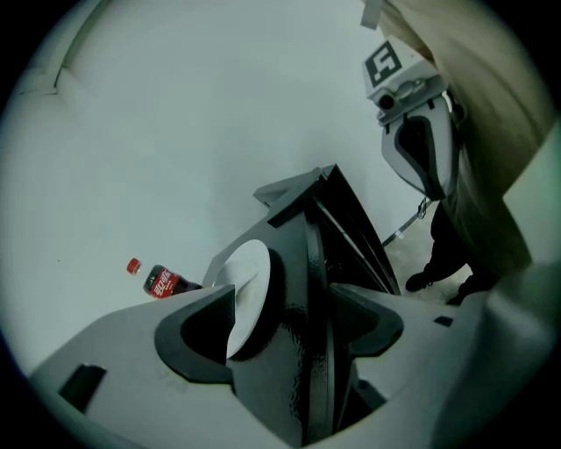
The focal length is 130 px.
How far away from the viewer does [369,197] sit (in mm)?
653

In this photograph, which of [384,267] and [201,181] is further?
[201,181]

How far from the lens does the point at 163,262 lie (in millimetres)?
527

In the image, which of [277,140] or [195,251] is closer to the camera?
[277,140]

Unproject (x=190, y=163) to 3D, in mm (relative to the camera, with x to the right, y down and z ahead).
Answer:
(-358, -232, 432)

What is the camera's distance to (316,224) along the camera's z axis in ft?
0.464

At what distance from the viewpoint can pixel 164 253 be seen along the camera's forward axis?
51.2 centimetres

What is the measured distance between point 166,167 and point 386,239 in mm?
1381

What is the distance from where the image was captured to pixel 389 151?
0.123m

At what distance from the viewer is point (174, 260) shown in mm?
542

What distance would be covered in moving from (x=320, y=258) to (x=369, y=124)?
68.4 centimetres

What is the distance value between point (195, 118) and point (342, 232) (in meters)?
0.594

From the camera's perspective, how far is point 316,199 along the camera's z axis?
17.7 centimetres

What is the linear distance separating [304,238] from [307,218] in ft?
0.084

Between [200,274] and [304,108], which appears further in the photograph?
[200,274]

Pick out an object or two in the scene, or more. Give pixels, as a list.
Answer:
- cola bottle (162, 283)
- white plate (247, 283)

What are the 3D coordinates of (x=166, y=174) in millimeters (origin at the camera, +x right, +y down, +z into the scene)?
(-474, -197, 426)

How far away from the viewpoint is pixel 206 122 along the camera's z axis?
37.2 cm
